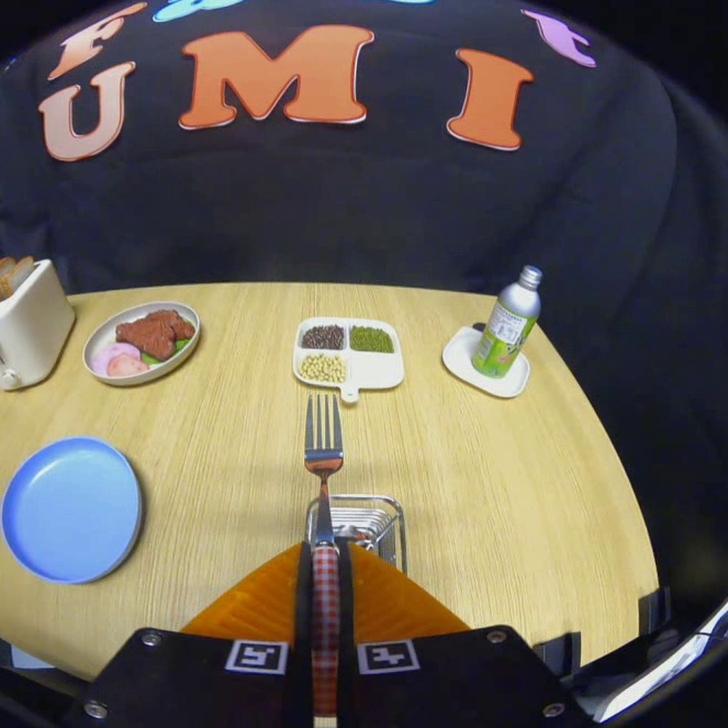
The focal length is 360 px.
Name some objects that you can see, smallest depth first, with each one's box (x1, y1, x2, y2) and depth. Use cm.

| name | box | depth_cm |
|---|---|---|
| blue plate | [2, 437, 141, 584] | 31.8 |
| green bottle | [472, 266, 542, 378] | 39.8 |
| white divided tray | [292, 317, 404, 403] | 49.0 |
| brown meat | [115, 317, 176, 361] | 51.5 |
| small white plate | [441, 327, 530, 399] | 52.4 |

